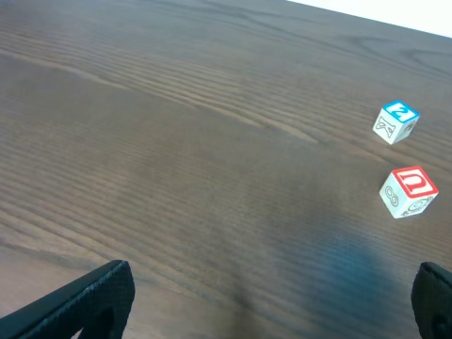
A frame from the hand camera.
Query: Is the width of the block at column 410, row 189 larger than 1.9 centimetres? Answer in JSON.
Result: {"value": true}
Query: Is the width of the cube at column 398, row 117 over 9 centimetres? Answer in JSON.
Result: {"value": false}
Query: Is the block at column 410, row 189 down or up from the cube at column 398, row 117, going by the image? Answer in JSON.
Result: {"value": "down"}
